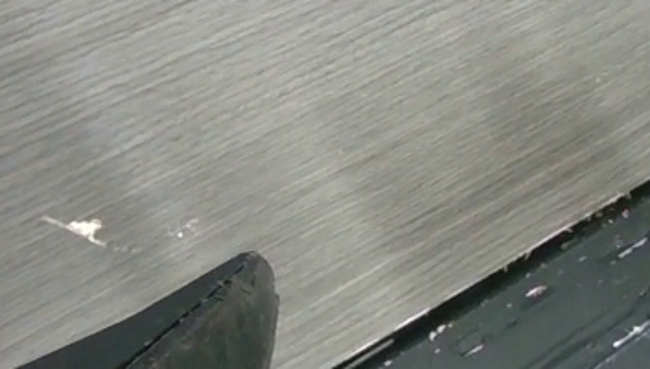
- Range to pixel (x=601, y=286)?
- Maybe 37.9 centimeters.
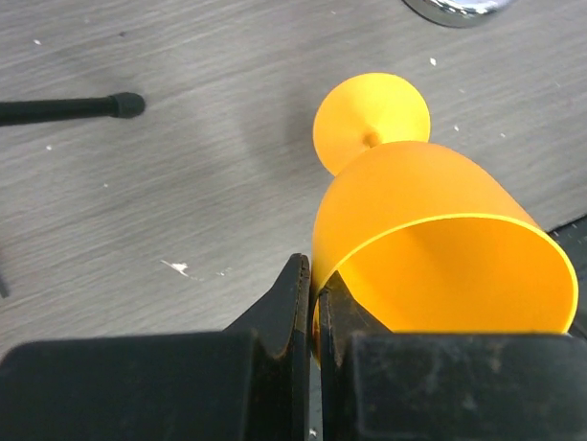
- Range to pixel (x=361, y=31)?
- Maybe 34.1 centimeters.
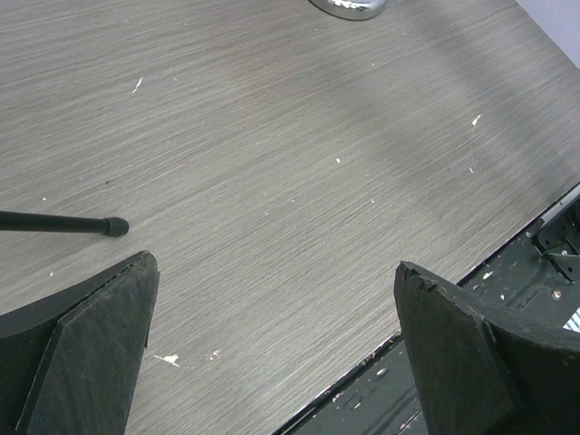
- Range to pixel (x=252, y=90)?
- Maybe 46.9 centimeters.
